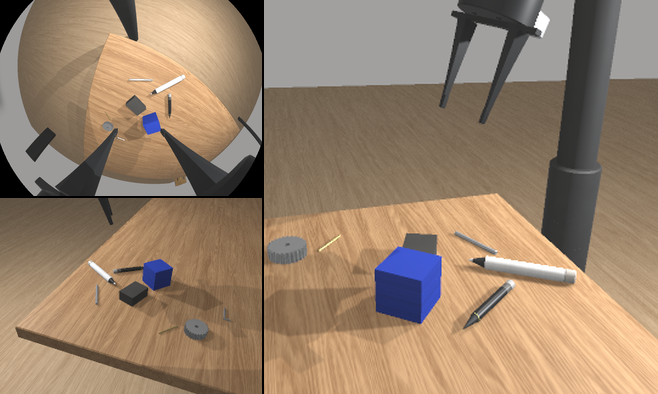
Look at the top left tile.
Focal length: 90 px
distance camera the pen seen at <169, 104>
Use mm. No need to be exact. 259 mm.
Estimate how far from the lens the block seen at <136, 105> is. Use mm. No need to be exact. 257 mm.
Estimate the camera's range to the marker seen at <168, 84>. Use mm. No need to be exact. 229 mm.
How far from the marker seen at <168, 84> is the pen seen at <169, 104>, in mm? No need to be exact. 69 mm.
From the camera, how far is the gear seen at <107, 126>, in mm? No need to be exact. 316 mm.
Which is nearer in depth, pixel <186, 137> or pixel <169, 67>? Pixel <169, 67>.
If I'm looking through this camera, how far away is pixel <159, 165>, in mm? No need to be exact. 463 mm.
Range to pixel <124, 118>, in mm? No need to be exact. 308 mm.
